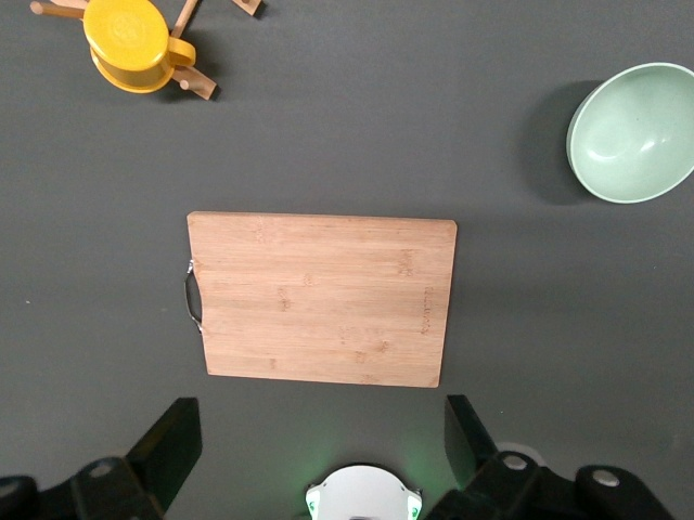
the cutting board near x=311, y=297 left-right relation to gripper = left
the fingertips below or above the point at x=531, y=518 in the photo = above
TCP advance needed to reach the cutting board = 385 mm
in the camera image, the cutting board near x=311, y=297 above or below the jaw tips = above
